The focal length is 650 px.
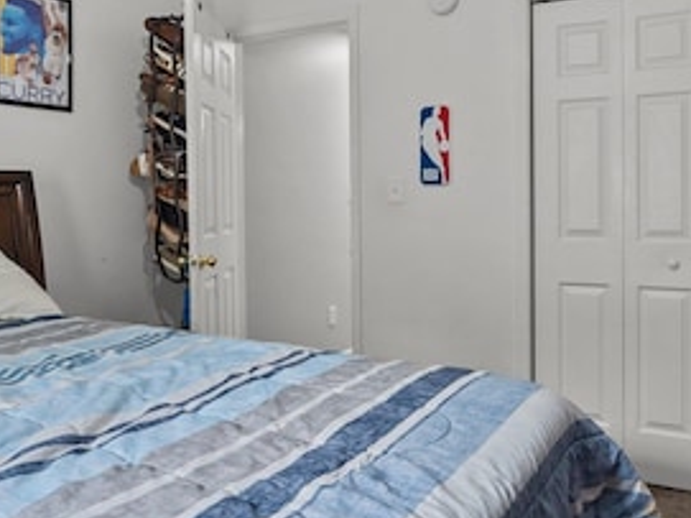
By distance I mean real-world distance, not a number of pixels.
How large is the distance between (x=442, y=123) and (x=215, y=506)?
233 cm

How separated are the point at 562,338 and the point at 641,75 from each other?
1172 mm

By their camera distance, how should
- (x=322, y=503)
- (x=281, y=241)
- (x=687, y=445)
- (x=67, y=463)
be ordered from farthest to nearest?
(x=281, y=241)
(x=687, y=445)
(x=67, y=463)
(x=322, y=503)

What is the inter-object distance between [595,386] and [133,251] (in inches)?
89.1

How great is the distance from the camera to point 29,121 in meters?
2.87

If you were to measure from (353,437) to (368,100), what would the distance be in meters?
2.29

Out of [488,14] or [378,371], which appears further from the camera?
[488,14]

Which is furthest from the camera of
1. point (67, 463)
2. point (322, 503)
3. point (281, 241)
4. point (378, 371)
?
point (281, 241)

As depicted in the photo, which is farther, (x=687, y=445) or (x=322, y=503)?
(x=687, y=445)

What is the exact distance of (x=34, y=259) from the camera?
278 centimetres

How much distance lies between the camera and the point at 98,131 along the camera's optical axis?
10.3 feet

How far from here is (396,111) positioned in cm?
310

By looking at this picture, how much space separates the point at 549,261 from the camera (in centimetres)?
279

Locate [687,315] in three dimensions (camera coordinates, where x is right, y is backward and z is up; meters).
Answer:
(1.39, -2.50, -0.22)

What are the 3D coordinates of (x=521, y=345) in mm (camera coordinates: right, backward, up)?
(800, -2864, -371)

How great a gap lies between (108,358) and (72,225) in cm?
154

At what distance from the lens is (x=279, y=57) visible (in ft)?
14.5

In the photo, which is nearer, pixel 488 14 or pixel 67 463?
pixel 67 463

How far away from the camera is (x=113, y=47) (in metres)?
3.14

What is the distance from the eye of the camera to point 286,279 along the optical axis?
4.68 m

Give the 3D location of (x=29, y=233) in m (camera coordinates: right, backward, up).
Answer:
(-1.22, -2.77, 0.13)

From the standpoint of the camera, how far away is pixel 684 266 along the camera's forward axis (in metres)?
2.47

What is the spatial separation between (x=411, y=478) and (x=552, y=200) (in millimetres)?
2019
